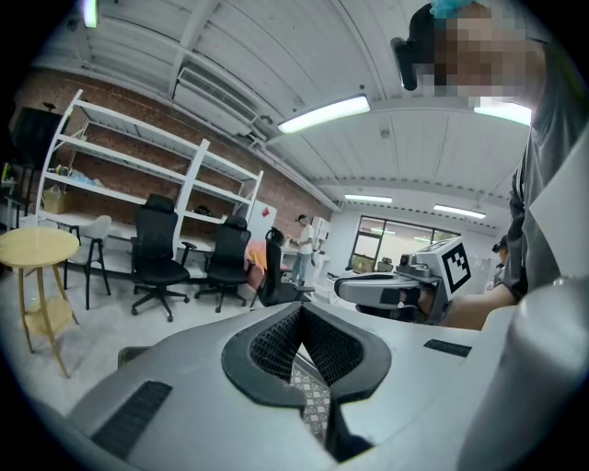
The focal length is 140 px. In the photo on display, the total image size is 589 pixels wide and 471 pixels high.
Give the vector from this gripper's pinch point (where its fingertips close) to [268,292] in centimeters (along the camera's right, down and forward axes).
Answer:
(-30.6, 52.3, 121.2)

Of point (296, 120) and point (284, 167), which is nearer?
point (296, 120)

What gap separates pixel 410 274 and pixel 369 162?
2.90 meters

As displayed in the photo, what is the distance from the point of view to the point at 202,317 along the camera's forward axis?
45.17 inches

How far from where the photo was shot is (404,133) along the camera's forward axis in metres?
1.38

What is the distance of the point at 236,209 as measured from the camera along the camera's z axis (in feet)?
7.99

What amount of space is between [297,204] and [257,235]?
185.3 centimetres

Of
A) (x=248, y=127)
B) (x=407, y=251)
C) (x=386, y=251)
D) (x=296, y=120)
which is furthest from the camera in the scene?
(x=386, y=251)

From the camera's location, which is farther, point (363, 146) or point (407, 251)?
point (407, 251)

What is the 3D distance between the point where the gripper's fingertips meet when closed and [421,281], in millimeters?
141

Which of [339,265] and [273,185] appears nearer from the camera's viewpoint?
[273,185]

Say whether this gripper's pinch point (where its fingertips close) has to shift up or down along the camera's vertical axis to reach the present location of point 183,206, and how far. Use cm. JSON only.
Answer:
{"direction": "up", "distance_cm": 39.6}

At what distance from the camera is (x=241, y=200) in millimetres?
1993

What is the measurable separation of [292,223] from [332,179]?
159.6cm

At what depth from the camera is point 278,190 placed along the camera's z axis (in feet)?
10.55

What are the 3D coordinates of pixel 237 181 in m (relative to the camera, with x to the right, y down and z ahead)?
(-1.145, -1.011, 2.447)

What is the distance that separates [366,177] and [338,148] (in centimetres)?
107.5

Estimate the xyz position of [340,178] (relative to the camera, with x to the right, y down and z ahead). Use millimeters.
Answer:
(1095, -1449, 3338)

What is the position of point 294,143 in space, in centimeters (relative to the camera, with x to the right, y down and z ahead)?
(-7.9, -179.9, 247.9)

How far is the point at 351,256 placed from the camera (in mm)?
4849

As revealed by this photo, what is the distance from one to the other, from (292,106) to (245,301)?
275.0 cm

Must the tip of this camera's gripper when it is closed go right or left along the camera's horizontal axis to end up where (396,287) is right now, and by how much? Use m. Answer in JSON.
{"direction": "right", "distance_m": 0.104}

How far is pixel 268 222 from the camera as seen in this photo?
246.1 centimetres

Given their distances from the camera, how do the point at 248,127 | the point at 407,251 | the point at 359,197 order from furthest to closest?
the point at 407,251 → the point at 359,197 → the point at 248,127

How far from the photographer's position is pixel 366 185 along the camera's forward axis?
9.504ft

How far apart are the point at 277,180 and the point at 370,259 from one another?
3970 millimetres

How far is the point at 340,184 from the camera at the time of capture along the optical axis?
10.821 feet
